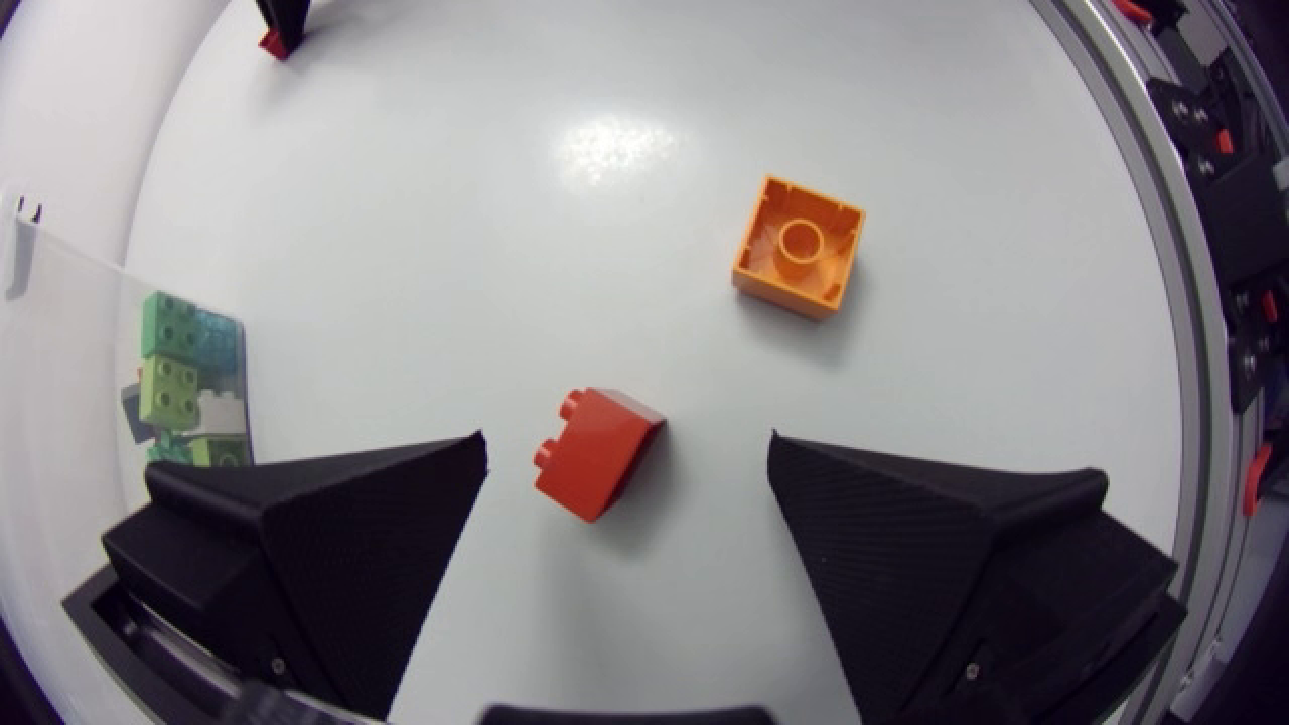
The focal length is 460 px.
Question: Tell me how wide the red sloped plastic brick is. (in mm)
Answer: 21 mm

